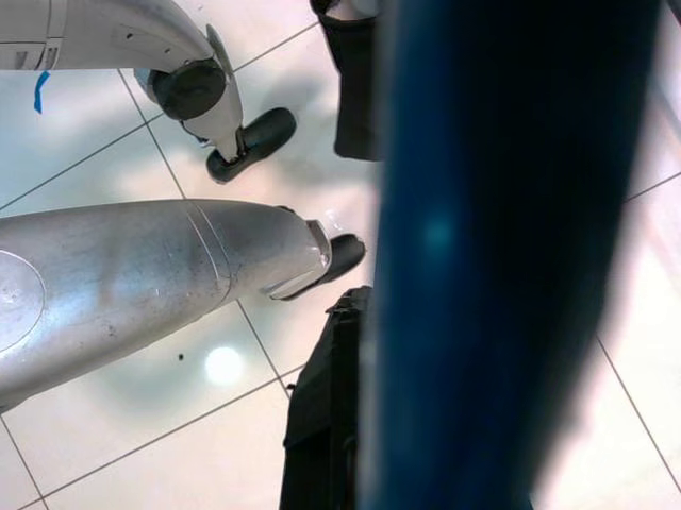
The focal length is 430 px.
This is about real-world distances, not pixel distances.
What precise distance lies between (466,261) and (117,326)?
18.5cm

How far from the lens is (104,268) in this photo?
0.205m

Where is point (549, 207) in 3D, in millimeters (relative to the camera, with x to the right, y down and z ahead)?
(60, -12, 123)

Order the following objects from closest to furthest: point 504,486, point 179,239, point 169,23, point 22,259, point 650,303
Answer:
point 504,486 → point 22,259 → point 179,239 → point 169,23 → point 650,303

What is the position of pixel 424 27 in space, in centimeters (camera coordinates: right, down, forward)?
(1.8, -4.9, 9.3)

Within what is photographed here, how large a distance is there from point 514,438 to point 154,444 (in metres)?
0.858

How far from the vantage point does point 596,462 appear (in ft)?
2.303

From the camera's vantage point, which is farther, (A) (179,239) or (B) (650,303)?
(B) (650,303)

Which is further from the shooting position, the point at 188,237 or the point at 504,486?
the point at 188,237

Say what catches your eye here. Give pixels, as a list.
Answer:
- hanger [500,256]

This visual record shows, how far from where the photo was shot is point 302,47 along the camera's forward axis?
0.729 metres

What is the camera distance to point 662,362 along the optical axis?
68.8 centimetres

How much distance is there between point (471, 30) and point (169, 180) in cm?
75.9

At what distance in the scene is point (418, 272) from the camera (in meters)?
0.084

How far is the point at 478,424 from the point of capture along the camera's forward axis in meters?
0.075

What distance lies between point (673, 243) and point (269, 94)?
708 millimetres

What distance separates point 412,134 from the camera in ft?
0.293

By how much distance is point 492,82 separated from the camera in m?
0.092
